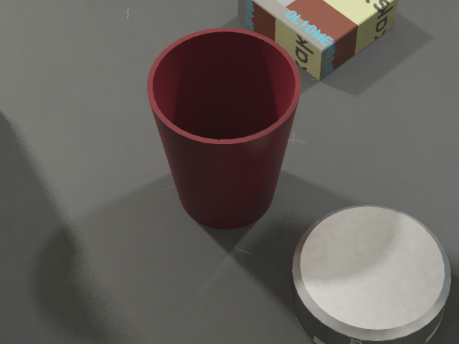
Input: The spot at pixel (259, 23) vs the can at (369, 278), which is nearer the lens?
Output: The can at (369, 278).
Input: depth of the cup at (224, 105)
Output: 65.2 centimeters.
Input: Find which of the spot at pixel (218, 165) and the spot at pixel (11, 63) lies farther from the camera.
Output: The spot at pixel (11, 63).
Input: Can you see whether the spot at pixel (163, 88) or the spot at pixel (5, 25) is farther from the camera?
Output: The spot at pixel (5, 25).
